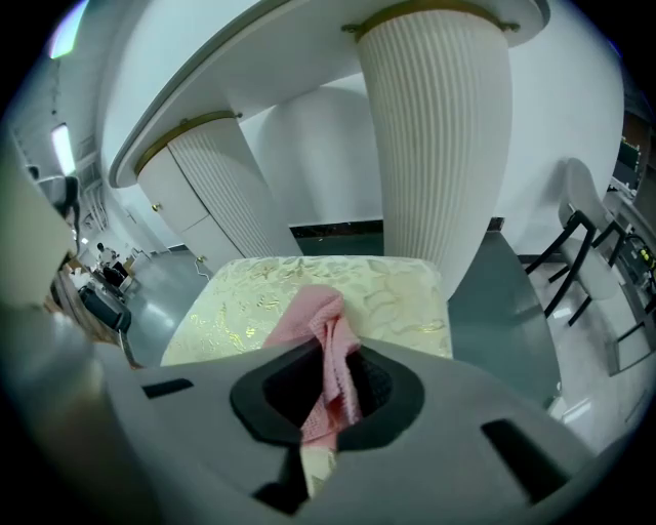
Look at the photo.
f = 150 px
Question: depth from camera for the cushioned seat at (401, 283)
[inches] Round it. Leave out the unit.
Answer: 5

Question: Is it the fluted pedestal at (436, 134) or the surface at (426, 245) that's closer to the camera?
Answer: fluted pedestal at (436, 134)

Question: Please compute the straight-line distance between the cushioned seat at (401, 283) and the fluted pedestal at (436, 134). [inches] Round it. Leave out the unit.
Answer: 9

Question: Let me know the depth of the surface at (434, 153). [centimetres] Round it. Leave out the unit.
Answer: 18

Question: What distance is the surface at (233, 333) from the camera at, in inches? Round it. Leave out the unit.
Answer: 6

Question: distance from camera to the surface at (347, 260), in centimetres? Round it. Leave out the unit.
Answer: 17

